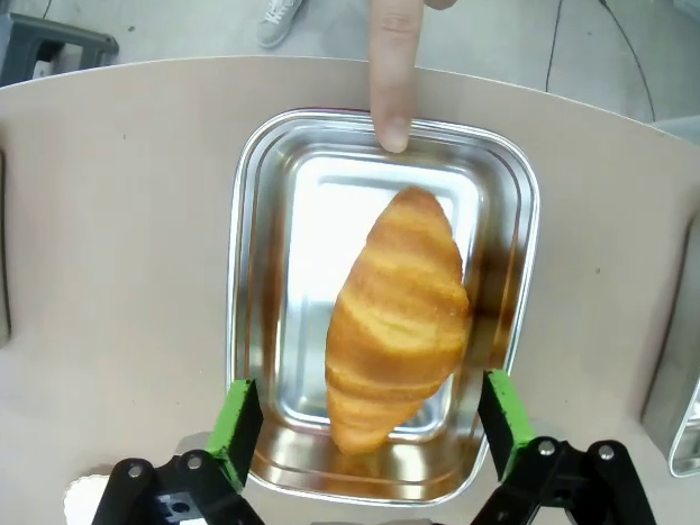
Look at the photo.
If I drew a straight line from the bread at pixel 399,316 to the point at 542,20, how long would it be in inches? 45.8 inches
If I drew a straight line from the point at 169,336 to the point at 139,124, how long would it be in inches? 5.1 inches
If I drew a straight line from the point at 92,401 to the point at 444,346, how long would it be in inches? 9.9 inches
If I drew a straight line from the point at 594,458 to the point at 203,220, how long would it be in inches? 8.4 inches
Is the bread at pixel 399,316 further away from the camera than the point at 92,401? Write 1 for yes and 0 for no. 0
Which is further off, the point at 139,124 or the point at 542,20? the point at 542,20
